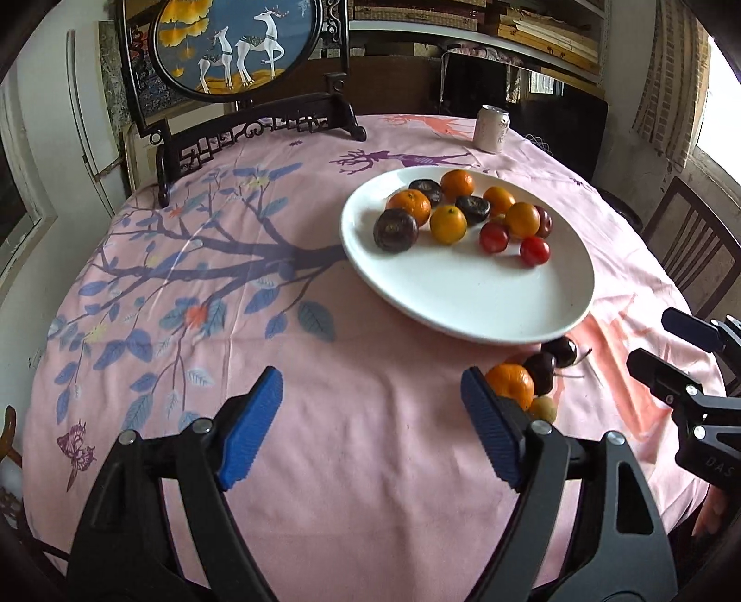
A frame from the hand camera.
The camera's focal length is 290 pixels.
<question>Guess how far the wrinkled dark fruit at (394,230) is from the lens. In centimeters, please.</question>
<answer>24.3 centimeters</answer>
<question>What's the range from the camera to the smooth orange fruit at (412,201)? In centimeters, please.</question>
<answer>25.8 centimeters</answer>
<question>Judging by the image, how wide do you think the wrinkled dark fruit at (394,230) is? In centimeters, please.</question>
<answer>3.8 centimeters</answer>
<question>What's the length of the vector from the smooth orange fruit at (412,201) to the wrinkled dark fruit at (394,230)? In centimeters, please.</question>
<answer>4.0 centimeters</answer>
